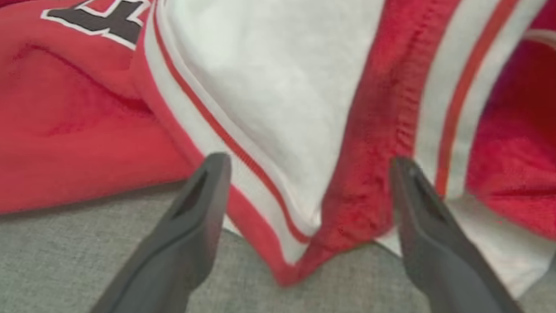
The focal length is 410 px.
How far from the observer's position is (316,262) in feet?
0.42

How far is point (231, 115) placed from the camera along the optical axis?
12.0 cm

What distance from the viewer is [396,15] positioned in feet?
0.30

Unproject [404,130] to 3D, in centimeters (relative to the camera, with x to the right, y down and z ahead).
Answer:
(3.4, -0.7, 10.6)

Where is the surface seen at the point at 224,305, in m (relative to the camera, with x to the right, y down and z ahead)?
(-0.017, 0.047, 0.132)

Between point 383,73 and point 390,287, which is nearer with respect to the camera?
point 383,73

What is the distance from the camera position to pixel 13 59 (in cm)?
18.3

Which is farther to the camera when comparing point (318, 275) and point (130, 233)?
point (130, 233)

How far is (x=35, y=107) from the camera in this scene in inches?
6.94

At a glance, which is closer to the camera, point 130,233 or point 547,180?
point 547,180

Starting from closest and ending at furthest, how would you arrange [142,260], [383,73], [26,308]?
[142,260] → [383,73] → [26,308]

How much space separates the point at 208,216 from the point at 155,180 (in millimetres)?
72

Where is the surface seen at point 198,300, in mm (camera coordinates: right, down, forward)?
(-26, 46, 135)

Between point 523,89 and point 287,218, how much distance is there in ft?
0.25

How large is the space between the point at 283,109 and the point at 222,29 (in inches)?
1.47

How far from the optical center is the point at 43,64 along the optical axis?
177 millimetres

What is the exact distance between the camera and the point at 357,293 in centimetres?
12.4

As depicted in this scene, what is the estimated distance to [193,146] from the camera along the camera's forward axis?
13.5 centimetres

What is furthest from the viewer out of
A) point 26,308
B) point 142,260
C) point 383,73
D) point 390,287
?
point 26,308

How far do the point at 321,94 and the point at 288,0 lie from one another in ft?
0.10

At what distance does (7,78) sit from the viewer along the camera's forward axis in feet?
0.60

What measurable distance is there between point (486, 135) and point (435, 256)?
2.09 inches
